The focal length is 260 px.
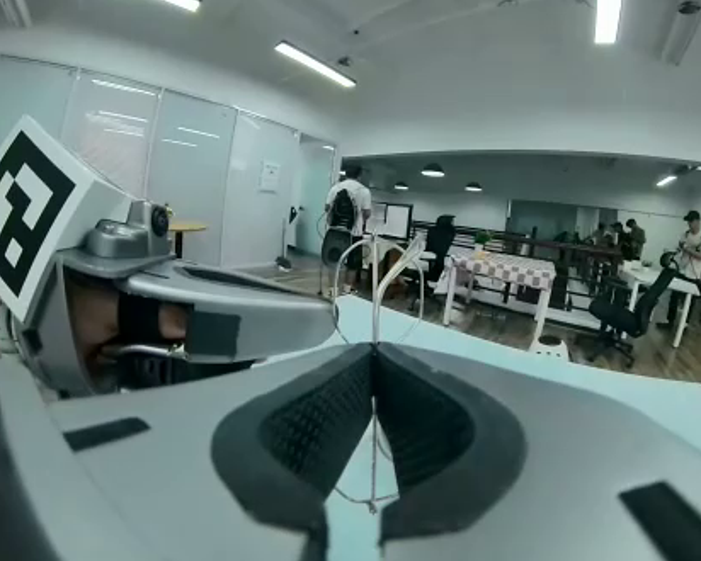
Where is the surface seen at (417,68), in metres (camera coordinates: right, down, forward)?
(1.033, -3.308, 3.082)

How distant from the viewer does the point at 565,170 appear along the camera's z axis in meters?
3.772

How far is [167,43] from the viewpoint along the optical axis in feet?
6.431

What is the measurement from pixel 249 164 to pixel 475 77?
3.517 m

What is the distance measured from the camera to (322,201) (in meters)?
4.616

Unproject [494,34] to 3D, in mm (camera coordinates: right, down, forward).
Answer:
(1779, -2973, 1956)

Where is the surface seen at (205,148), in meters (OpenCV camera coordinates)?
(-1.952, -1.620, 2.850)

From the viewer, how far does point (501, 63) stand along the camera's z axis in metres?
2.296

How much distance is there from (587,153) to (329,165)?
4.088 m

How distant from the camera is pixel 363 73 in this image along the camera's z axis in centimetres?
339.6

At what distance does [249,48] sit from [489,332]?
4.761 meters

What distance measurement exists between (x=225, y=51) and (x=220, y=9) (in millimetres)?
594

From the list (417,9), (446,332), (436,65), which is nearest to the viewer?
(446,332)

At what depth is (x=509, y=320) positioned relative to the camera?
2.663m

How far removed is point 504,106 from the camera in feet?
8.165

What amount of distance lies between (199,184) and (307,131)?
196.4 centimetres

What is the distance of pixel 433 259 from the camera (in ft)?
9.192

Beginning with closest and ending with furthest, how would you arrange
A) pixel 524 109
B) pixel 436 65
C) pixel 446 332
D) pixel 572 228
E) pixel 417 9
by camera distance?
pixel 446 332 < pixel 417 9 < pixel 524 109 < pixel 436 65 < pixel 572 228

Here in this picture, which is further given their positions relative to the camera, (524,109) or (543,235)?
(543,235)

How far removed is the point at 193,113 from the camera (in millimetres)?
2565

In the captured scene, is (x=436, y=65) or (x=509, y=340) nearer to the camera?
(x=509, y=340)

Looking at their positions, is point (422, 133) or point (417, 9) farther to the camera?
point (422, 133)

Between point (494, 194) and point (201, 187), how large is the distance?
5.412m
